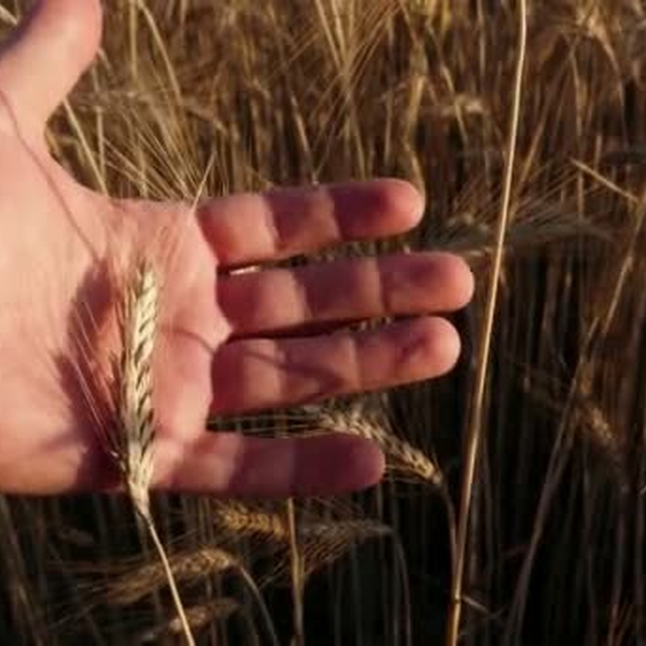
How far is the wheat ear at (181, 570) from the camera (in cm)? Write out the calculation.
Edges: (101, 598), (231, 553)
Actual size: about 3.8 cm
Size in the image = sqrt((231 - 101)^2 + (598 - 553)^2) = 138 px
Focal length: about 1030 px
Distance = focal length * actual size / size in the image = 1030 * 3.8 / 138 = 28.4 cm
